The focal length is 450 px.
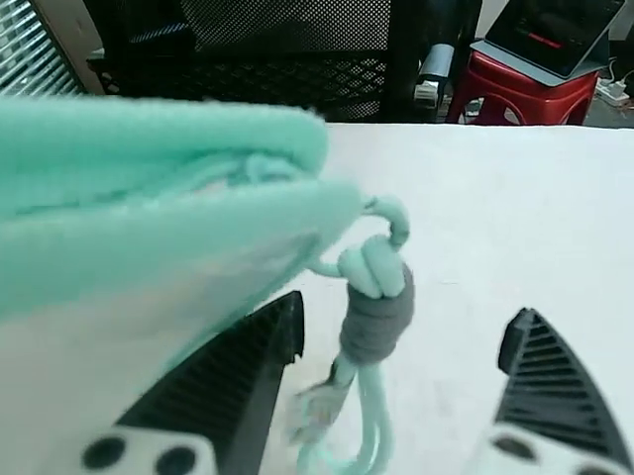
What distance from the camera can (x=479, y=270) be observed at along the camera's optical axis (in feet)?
0.928

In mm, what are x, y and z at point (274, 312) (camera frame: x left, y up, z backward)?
(15, -21, -123)

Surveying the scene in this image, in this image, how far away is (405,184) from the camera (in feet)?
1.088

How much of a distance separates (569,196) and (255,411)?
0.305 meters

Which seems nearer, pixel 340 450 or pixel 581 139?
pixel 340 450

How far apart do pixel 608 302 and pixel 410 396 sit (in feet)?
0.453

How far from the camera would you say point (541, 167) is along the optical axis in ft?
1.129

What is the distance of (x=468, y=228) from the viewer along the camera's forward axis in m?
0.306

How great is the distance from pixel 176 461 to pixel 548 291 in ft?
0.838

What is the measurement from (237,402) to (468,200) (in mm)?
267

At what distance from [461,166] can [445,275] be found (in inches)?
4.14

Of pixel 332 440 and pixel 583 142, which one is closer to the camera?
pixel 332 440

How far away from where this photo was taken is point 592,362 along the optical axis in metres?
0.244

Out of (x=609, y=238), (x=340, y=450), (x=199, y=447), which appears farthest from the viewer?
(x=609, y=238)

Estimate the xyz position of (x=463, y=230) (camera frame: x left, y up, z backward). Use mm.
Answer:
(-92, 5, -304)

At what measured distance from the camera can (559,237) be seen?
30.0cm

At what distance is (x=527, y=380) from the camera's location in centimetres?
8.8

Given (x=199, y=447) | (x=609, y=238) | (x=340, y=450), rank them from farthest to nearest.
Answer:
(x=609, y=238)
(x=340, y=450)
(x=199, y=447)

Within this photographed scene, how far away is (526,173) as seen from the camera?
34.0 cm

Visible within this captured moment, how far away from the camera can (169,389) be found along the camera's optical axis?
89 millimetres

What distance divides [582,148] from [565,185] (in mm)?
51

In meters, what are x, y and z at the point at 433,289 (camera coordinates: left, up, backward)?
(-0.065, -0.032, -0.274)

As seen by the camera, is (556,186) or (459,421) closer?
(459,421)
